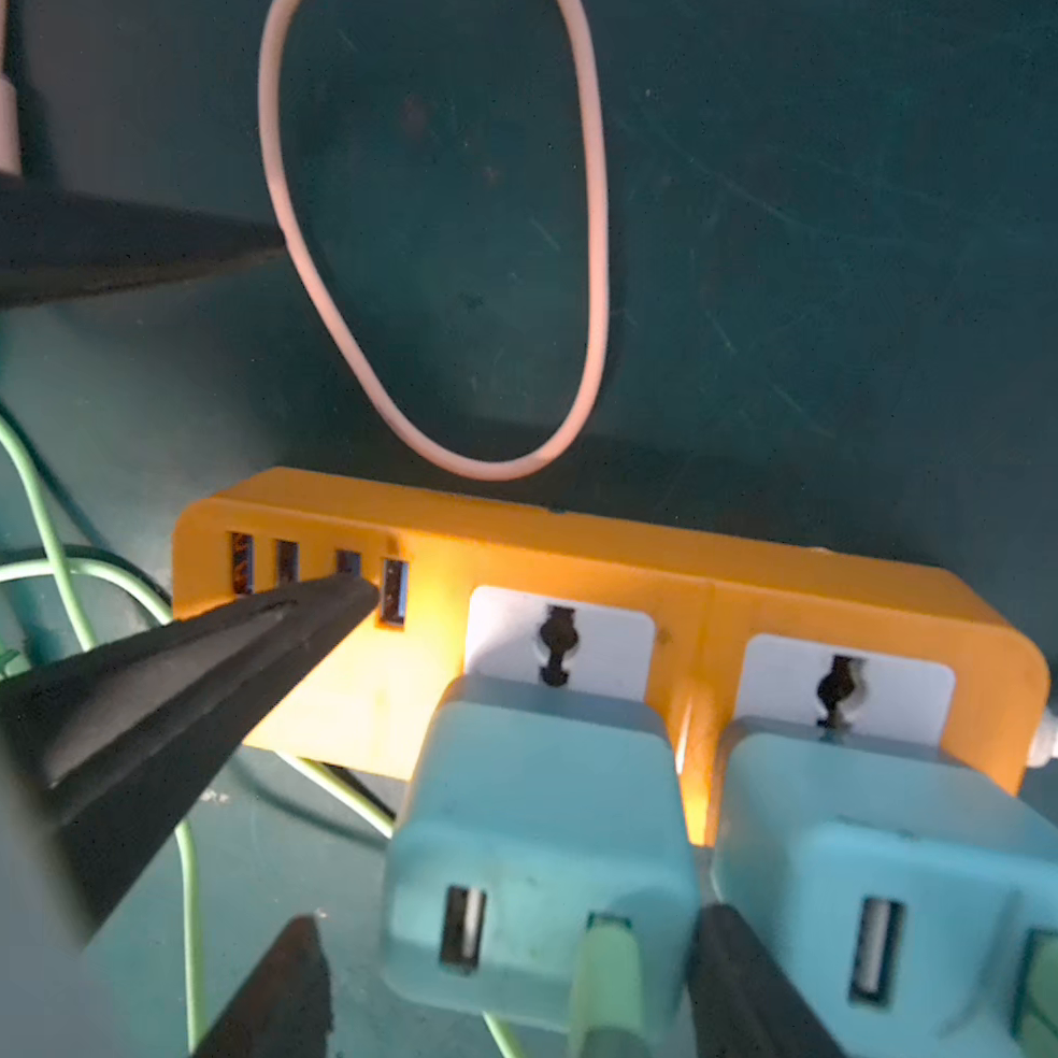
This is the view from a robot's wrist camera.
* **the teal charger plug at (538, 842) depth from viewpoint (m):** 0.094
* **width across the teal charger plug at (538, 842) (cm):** 3.9
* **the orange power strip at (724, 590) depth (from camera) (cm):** 12.3
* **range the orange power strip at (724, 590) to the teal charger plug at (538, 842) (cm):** 5.3
